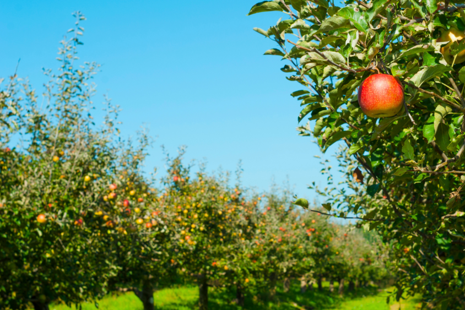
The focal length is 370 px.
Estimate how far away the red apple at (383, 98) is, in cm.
195.0
